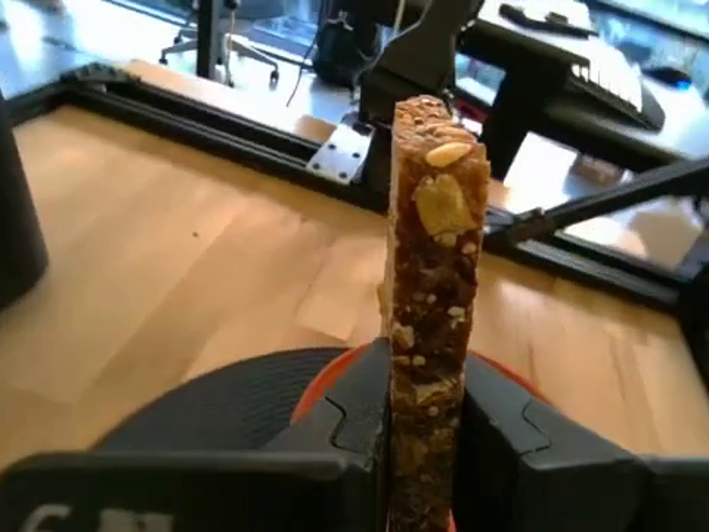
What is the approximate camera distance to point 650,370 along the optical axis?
1.419 feet

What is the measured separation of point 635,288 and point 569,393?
188 millimetres

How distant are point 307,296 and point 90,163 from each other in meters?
0.257

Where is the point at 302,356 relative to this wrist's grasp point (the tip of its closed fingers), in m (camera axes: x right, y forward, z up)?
(-0.050, 0.237, -0.046)

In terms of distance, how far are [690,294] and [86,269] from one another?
57.4cm

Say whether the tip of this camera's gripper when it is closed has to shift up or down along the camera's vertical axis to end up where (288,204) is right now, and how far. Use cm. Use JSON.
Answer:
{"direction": "up", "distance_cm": 8.3}

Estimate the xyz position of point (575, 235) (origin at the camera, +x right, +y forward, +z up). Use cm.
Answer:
(25.8, 55.2, 3.5)

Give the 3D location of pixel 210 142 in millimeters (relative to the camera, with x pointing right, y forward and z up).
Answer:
(-156, 521, 134)

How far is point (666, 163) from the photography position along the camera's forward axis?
0.727m

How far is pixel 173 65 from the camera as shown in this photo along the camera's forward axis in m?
2.605

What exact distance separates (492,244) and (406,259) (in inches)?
18.12

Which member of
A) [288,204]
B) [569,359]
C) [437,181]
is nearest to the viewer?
[437,181]

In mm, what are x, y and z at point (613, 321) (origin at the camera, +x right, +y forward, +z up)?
(262, 475, -56)

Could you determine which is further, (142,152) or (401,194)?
(142,152)

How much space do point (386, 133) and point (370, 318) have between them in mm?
201

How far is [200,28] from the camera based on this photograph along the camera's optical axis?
2.028 meters

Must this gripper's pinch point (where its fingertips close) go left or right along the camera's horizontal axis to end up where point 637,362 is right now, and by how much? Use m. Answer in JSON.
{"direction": "right", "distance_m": 0.251}

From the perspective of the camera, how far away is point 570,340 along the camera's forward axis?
437 mm

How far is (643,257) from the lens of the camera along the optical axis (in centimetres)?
55.0

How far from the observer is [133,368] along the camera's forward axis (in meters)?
0.311

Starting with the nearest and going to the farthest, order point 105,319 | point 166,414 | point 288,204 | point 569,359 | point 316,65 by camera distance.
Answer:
1. point 166,414
2. point 105,319
3. point 569,359
4. point 288,204
5. point 316,65

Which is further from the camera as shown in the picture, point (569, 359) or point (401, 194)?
point (569, 359)

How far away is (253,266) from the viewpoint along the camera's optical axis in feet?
1.348

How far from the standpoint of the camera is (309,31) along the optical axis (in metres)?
2.975

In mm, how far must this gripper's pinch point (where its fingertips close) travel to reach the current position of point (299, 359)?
246

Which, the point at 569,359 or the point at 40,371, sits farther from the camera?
the point at 569,359

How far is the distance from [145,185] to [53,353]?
0.661ft
